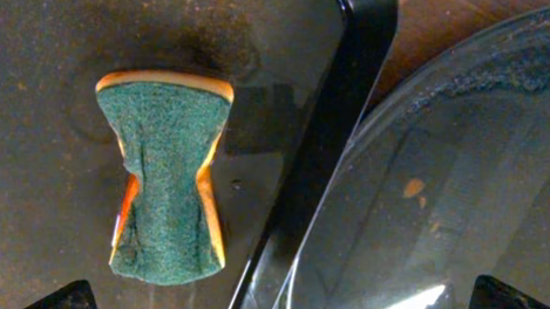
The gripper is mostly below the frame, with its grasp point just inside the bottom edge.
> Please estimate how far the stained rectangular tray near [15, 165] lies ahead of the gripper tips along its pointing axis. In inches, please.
3.6 inches
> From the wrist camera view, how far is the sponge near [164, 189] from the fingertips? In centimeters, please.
8.6 centimeters
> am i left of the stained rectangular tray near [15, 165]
No
